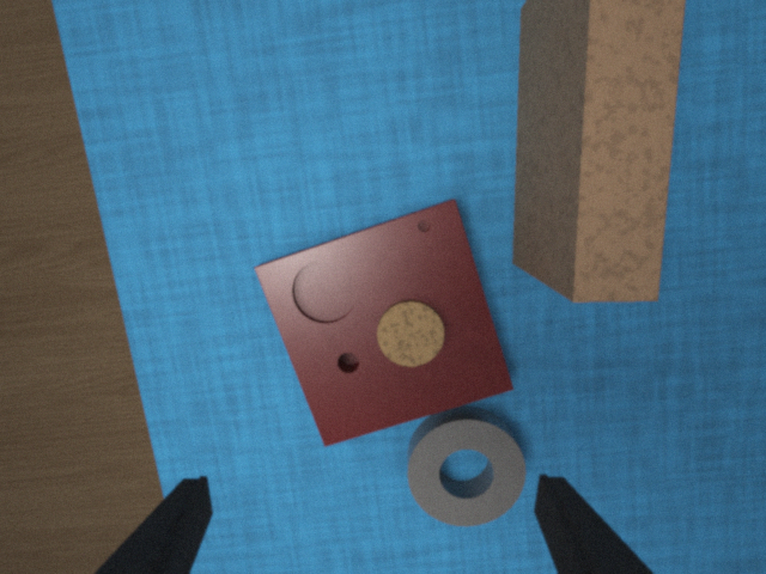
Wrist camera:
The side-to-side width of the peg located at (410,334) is 3.6 centimeters.
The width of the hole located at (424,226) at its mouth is 0.7 centimeters.
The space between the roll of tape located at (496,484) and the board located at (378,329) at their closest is 0.6 centimeters.
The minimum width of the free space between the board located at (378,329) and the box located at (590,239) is 2.2 centimeters.
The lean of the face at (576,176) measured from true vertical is 2°.
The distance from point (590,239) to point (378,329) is 12.4 centimeters.
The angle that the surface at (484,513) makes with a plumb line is 90°.
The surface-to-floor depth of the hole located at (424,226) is 0.6 centimeters.
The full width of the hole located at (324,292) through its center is 3.6 centimeters.
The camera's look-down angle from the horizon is 79°.
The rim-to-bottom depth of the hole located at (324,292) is 0.5 centimeters.
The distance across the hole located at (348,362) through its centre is 1.2 centimeters.
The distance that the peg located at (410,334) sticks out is 0.7 centimeters.
